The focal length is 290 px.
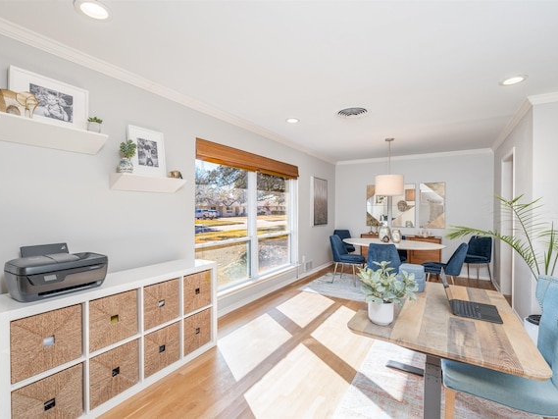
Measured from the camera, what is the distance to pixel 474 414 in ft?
5.95

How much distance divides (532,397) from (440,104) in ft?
8.71

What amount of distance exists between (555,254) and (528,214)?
1.45ft

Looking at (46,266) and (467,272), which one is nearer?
(46,266)

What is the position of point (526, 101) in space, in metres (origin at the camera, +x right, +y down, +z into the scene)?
(2.49, -1.09, 2.90)

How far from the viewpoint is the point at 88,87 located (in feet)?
7.02

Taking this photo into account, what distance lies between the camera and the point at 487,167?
5.29m

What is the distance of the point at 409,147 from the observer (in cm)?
512

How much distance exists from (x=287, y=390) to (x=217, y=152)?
95.2 inches

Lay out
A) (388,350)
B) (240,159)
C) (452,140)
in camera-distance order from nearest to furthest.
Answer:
(388,350) → (240,159) → (452,140)

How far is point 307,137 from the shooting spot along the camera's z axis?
446cm

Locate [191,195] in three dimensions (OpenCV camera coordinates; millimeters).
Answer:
(-908, -143, 2976)

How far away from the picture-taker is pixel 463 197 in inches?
215

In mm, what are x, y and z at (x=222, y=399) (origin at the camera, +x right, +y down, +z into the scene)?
(-390, 1304, 1962)

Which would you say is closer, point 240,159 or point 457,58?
point 457,58

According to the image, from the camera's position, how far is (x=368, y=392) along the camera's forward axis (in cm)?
203

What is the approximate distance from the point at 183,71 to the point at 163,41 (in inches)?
16.4

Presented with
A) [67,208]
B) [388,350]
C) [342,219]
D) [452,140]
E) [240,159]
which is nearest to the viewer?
[67,208]

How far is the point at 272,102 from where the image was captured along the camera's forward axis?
9.85 ft

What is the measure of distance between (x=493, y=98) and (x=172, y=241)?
137 inches

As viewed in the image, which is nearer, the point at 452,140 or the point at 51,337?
the point at 51,337

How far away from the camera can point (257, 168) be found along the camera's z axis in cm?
399

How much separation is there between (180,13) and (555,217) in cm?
355
